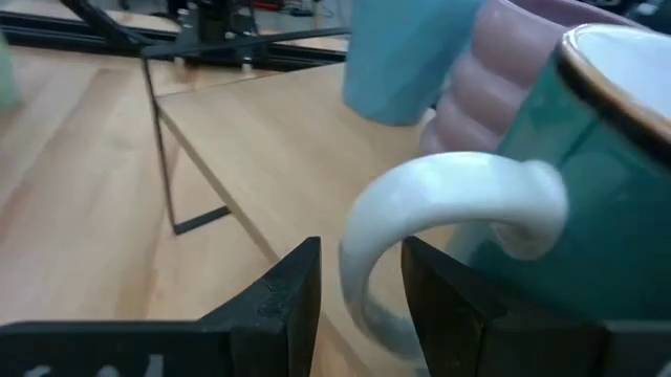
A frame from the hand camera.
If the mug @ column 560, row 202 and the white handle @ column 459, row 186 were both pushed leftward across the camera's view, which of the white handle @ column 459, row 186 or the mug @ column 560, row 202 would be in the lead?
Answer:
the white handle
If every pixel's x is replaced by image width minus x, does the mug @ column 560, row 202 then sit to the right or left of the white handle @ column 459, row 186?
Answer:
left
